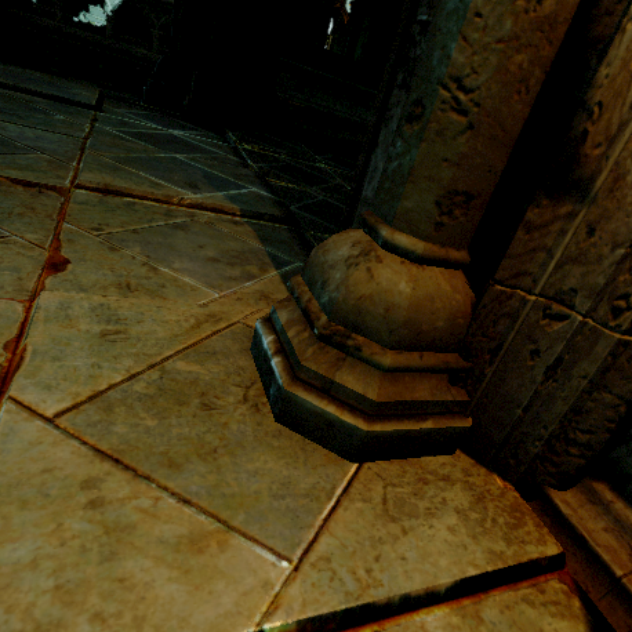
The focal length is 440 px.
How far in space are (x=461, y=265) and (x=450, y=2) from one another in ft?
1.42

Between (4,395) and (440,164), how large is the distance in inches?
35.3

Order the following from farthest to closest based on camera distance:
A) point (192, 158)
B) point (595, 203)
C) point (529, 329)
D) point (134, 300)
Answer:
point (192, 158) → point (134, 300) → point (529, 329) → point (595, 203)

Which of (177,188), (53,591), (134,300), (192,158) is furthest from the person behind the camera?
(192,158)

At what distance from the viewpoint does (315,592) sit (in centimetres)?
62

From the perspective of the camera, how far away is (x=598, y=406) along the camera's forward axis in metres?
0.83

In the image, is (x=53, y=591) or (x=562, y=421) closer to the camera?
(x=53, y=591)

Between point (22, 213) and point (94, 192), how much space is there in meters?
0.33

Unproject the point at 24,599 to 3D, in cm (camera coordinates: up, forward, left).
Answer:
(-34, 53, 35)

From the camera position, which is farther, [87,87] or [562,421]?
[87,87]

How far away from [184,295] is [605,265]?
1085 millimetres

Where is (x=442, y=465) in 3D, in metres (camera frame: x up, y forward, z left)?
(-0.33, 0.93, -0.28)

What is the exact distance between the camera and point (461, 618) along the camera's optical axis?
2.19 ft

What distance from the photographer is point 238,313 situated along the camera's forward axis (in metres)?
1.28

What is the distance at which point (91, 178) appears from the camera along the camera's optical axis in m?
1.93

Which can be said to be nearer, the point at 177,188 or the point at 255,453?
the point at 255,453

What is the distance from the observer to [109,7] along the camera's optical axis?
11365 mm

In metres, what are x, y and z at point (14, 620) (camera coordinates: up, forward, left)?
(-0.36, 0.51, 0.35)

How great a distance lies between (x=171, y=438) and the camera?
2.66ft

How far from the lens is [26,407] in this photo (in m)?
0.79

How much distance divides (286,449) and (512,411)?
0.48 meters

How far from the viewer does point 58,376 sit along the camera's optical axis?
2.89 feet

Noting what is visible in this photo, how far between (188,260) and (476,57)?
1.14 m
